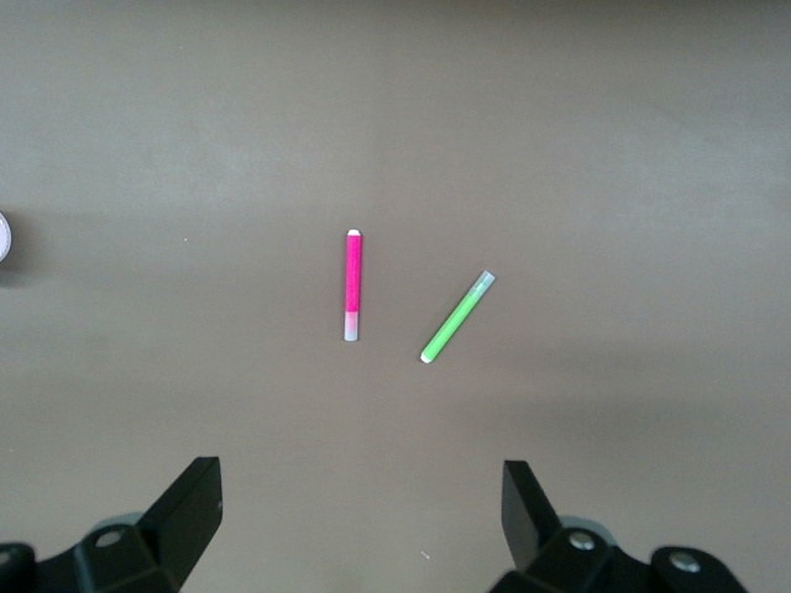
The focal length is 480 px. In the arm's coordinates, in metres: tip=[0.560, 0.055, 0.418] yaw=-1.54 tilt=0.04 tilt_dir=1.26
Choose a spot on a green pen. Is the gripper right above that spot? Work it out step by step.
Green pen: pixel (482, 284)
Spot straight below the gripper: (398, 311)
Error right in the picture: about 0.101 m
Error up in the picture: about 0.032 m
Picture right, in the arm's axes = (cos(yaw), sin(yaw)) = (cos(-1.54), sin(-1.54)) = (0.031, -1.000)
Picture up, in the arm's axes = (-sin(yaw), cos(yaw)) = (1.000, 0.031)
Move = error right * picture right + error up * picture up = 0.101 * (0.031, -1.000) + 0.032 * (1.000, 0.031) = (0.035, -0.100) m
New position = tip + move = (0.560, 0.055) + (0.035, -0.100) = (0.595, -0.045) m
Length of the move = sqrt(0.035^2 + (-0.100)^2) = 0.106 m
Lined up (within 0.02 m)? 0.106 >= 0.02, so no
